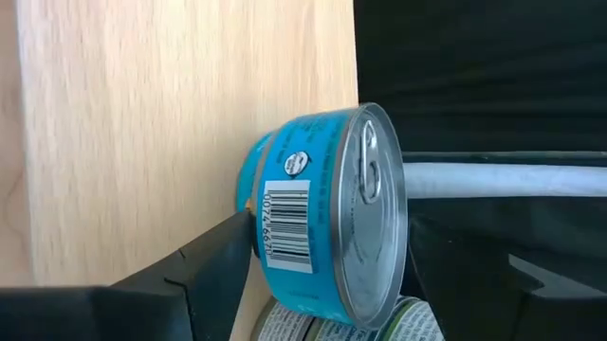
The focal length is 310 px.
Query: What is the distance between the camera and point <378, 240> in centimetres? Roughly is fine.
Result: 12 centimeters
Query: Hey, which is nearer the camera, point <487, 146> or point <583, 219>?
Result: point <583, 219>
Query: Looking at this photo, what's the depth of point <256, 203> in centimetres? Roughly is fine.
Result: 11 centimeters
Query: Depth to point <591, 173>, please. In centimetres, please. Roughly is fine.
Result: 75 centimeters
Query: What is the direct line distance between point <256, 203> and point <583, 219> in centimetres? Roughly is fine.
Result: 96 centimeters
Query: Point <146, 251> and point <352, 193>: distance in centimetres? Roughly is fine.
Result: 8 centimeters
